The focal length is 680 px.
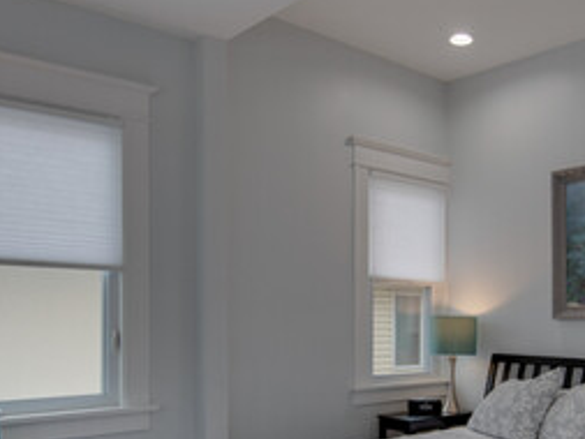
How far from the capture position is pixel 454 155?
15.9 feet

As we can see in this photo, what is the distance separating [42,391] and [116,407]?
1.09 feet

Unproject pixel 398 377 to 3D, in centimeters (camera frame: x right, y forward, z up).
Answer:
(72, 444, -106)

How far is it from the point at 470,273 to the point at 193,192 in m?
1.97

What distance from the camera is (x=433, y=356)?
4666 millimetres

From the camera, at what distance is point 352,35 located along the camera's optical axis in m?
4.32

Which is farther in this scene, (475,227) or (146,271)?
(475,227)

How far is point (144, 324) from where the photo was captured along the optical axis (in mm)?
3602

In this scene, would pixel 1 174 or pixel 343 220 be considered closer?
pixel 1 174

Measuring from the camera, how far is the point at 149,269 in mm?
3649

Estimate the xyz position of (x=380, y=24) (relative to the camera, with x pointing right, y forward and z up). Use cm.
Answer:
(54, 412, 111)

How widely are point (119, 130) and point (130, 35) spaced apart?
500 millimetres

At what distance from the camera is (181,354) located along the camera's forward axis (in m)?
3.71

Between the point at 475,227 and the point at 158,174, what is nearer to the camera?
the point at 158,174

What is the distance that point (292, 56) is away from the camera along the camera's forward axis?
4264 mm

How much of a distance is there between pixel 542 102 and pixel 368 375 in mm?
2074

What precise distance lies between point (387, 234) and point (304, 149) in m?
0.80

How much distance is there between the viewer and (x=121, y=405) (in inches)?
138

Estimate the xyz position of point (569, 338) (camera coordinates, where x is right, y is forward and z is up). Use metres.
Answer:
(1.71, 3.91, -0.72)

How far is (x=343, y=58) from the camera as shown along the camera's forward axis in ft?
14.7

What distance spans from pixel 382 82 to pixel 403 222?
3.04 feet
